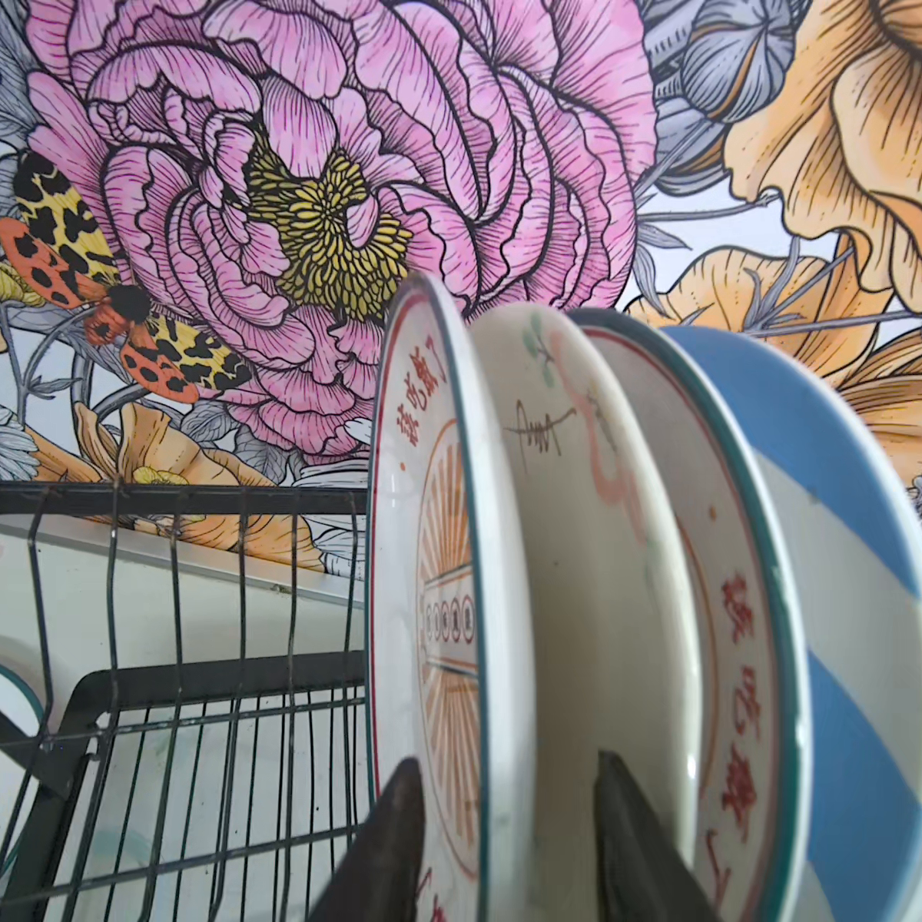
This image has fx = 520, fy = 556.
A crop window starts centred on the image; to move it farther from the plate located at [880, 635], should it slide left or right? Format: JSON Answer: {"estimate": "left"}
If the robot turned its wrist camera as little as possible so that the plate located at [880, 635] just slipped out of view, would it turn right or left? Format: JSON Answer: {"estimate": "left"}
Going by the picture, should the wallpaper located at [117, 209] be shifted right or left to make it more off-centre? Format: JSON Answer: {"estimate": "left"}
